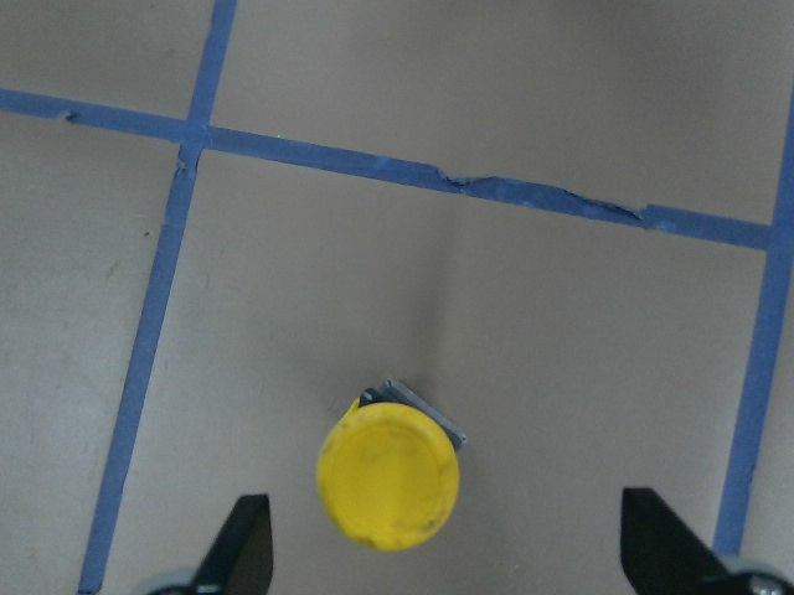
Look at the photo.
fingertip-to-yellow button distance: 0.02 metres
